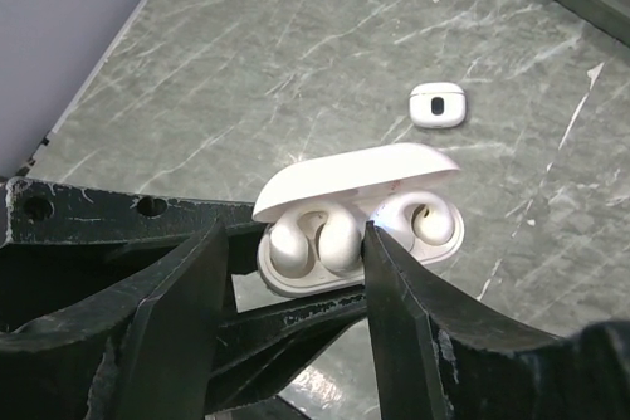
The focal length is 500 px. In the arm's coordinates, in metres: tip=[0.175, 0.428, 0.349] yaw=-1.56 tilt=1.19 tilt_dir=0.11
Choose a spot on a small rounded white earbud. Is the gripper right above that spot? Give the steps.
Small rounded white earbud: at (433, 223)
Spot straight below the gripper: (292, 237)
Offset right in the picture ≈ 0.041 m
Offset up in the picture ≈ 0.007 m
Picture right, in the arm's axes = (cos(yaw), sin(yaw)) = (cos(-1.56), sin(-1.56)) = (0.011, -1.000)
Picture up, in the arm's axes = (-sin(yaw), cos(yaw)) = (1.000, 0.011)
Move = offset right × picture right + offset up × picture up = 0.041 × (0.011, -1.000) + 0.007 × (1.000, 0.011) = (0.007, -0.041) m
Target = tip + move = (0.175, 0.428) + (0.007, -0.041) = (0.182, 0.387) m
Length of the move = √(0.007² + (-0.041)²) = 0.042 m
Lined up (within 0.02 m)? 0.042 ≥ 0.02, so no
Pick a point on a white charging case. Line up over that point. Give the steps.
White charging case: at (357, 179)
Spot straight below the gripper: (292, 237)
Offset right in the picture ≈ 0.021 m
Offset up in the picture ≈ 0.016 m
Picture right, in the arm's axes = (cos(yaw), sin(yaw)) = (cos(-1.56), sin(-1.56)) = (0.011, -1.000)
Picture up, in the arm's axes = (-sin(yaw), cos(yaw)) = (1.000, 0.011)
Move = offset right × picture right + offset up × picture up = 0.021 × (0.011, -1.000) + 0.016 × (1.000, 0.011) = (0.016, -0.021) m
Target = tip + move = (0.175, 0.428) + (0.016, -0.021) = (0.191, 0.407) m
Length of the move = √(0.016² + (-0.021)²) = 0.026 m
Already lined up (within 0.02 m)? 0.026 ≥ 0.02, so no
